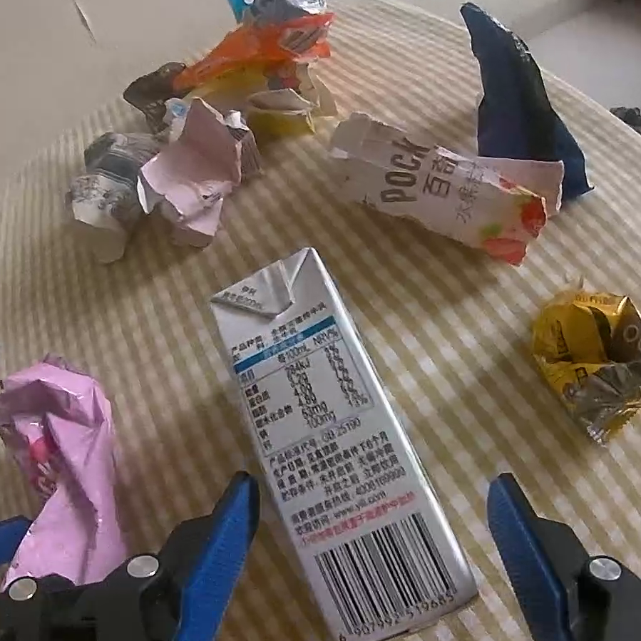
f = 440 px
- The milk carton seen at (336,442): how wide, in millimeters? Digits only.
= 39
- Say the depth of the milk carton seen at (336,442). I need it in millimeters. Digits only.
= 114
